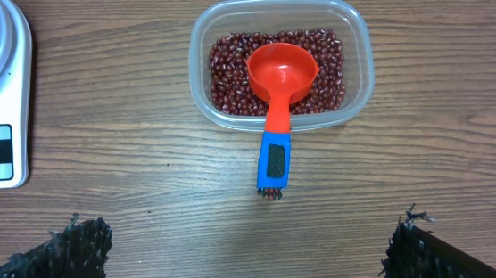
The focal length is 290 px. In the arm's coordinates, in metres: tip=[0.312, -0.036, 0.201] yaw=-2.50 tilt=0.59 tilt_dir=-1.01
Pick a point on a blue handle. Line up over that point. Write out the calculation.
Blue handle: pixel (274, 154)
Spot straight below the gripper: (243, 196)
Error right in the image: about 0.022 m
Error up in the image: about 0.037 m
Image right, in the arm's axes = (cos(yaw), sin(yaw)) = (cos(-2.50), sin(-2.50)) = (-0.801, -0.598)
Image up, in the arm's axes = (-sin(yaw), cos(yaw)) = (0.598, -0.801)
Move = error right * image right + error up * image up = 0.022 * (-0.801, -0.598) + 0.037 * (0.598, -0.801) = (0.005, -0.043) m
New position = tip + move = (0.312, -0.036) + (0.005, -0.043) = (0.317, -0.079) m
Distance to move = sqrt(0.005^2 + (-0.043)^2) = 0.043 m
Already lined up (within 0.02 m)? 0.043 >= 0.02, so no
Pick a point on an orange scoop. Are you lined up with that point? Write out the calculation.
Orange scoop: pixel (282, 64)
Spot straight below the gripper: (243, 196)
Error right in the image: about 0.038 m
Error up in the image: about 0.133 m
Image right, in the arm's axes = (cos(yaw), sin(yaw)) = (cos(-2.50), sin(-2.50)) = (-0.801, -0.598)
Image up, in the arm's axes = (-sin(yaw), cos(yaw)) = (0.598, -0.801)
Move = error right * image right + error up * image up = 0.038 * (-0.801, -0.598) + 0.133 * (0.598, -0.801) = (0.049, -0.129) m
New position = tip + move = (0.312, -0.036) + (0.049, -0.129) = (0.361, -0.165) m
Distance to move = sqrt(0.049^2 + (-0.129)^2) = 0.138 m
Lined up (within 0.02 m)? 0.138 >= 0.02, so no
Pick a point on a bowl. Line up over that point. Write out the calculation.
Bowl: pixel (268, 15)
Spot straight below the gripper: (243, 196)
Error right in the image: about 0.020 m
Error up in the image: about 0.169 m
Image right, in the arm's axes = (cos(yaw), sin(yaw)) = (cos(-2.50), sin(-2.50)) = (-0.801, -0.598)
Image up, in the arm's axes = (-sin(yaw), cos(yaw)) = (0.598, -0.801)
Move = error right * image right + error up * image up = 0.020 * (-0.801, -0.598) + 0.169 * (0.598, -0.801) = (0.085, -0.147) m
New position = tip + move = (0.312, -0.036) + (0.085, -0.147) = (0.397, -0.183) m
Distance to move = sqrt(0.085^2 + (-0.147)^2) = 0.170 m
Already lined up (within 0.02 m)? 0.170 >= 0.02, so no
